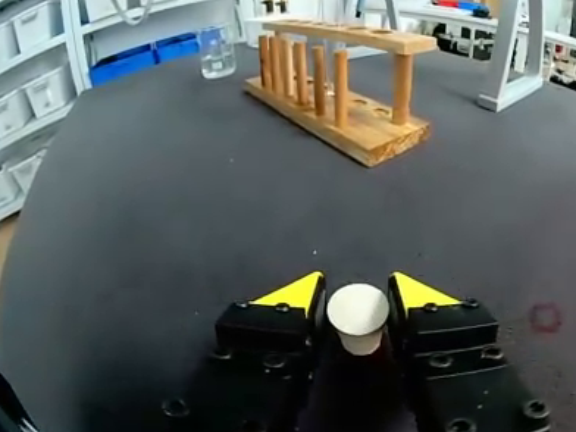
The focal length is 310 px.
Operator: Distance of point (397, 44) from the lens, in inches? Leave out the unit.
Robot: 6.7
Operator: Is the camera closer to point (241, 240) than to the small white stopper at (356, 322)? Write 1 for yes and 0 for no.
Robot: 0
Operator: What is the depth value of point (473, 206), in inches? Leave out the unit.
Robot: 6.3
Operator: Which is nearer to the camera, would you say: point (132, 127) or point (492, 203)?
Robot: point (492, 203)
Operator: Where along the depth axis is point (276, 150), counting from the camera, in inches? Leave out the unit.
Robot: 9.6
